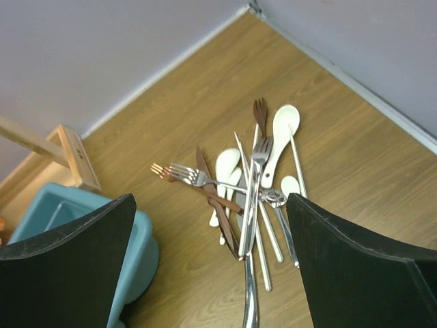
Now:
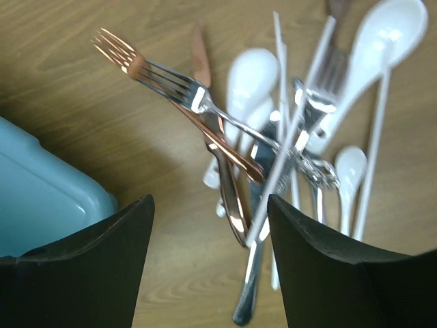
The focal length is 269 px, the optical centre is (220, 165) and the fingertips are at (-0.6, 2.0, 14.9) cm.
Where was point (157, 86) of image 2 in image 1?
[181, 179]
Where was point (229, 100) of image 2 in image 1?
[217, 175]
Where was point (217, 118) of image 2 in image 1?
[212, 186]
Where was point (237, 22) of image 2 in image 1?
[218, 142]
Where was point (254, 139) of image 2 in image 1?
[234, 191]
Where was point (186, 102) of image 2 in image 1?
[195, 182]
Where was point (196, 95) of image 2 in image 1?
[200, 176]
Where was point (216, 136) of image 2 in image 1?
[213, 195]
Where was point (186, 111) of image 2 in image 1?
[196, 187]
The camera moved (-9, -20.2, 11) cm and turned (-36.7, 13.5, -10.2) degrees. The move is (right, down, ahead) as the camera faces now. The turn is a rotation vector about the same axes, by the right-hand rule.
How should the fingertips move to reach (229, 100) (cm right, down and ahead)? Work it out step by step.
Match in image 1: (217, 175)
Lens distortion: small
With the camera's turn undone = (217, 175) rotated by (36.7, -13.5, 10.2) degrees = (159, -32)
Shift in y = -32 - 100 = -132 px
Pixels from centre = -32 - 165 = -197 px
Depth = (focal length × move down - pixels from centre × move ahead) / shift = (269 × (-20.2) - (-197) × 11) / (-132) = (-5433.8 - (-2167)) / (-132) = -3266.8 / (-132) = 24.7 cm
Right of the camera = (x - centre x) × depth / focal length = (229 - 220) × 24.7 / 269 = 0.8 cm
Down from the camera = (y - centre y) × depth / focal length = (100 - 165) × 24.7 / 269 = -6.0 cm
Offset = (right, down, depth) - fingertips = (0.8, -6.0, 24.7) - (-0.6, 2.0, 14.9) = (1.4, -8.0, 9.8) cm
Between the fingers? no
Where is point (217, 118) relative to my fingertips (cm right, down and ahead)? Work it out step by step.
Match in image 1: (212, 186)
Lens distortion: small
With the camera's turn undone = (212, 186) rotated by (36.7, -13.5, 10.2) degrees = (151, -17)
Shift in y = -17 - 118 = -135 px
Pixels from centre = -17 - 165 = -182 px
Depth = (focal length × move down - pixels from centre × move ahead) / shift = (269 × (-20.2) - (-182) × 11) / (-135) = (-5433.8 - (-2002)) / (-135) = -3431.8 / (-135) = 25.4 cm
Right of the camera = (x - centre x) × depth / focal length = (217 - 220) × 25.4 / 269 = -0.3 cm
Down from the camera = (y - centre y) × depth / focal length = (118 - 165) × 25.4 / 269 = -4.4 cm
Offset = (right, down, depth) - fingertips = (-0.3, -4.4, 25.4) - (-0.6, 2.0, 14.9) = (0.3, -6.4, 10.5) cm
Between the fingers? no
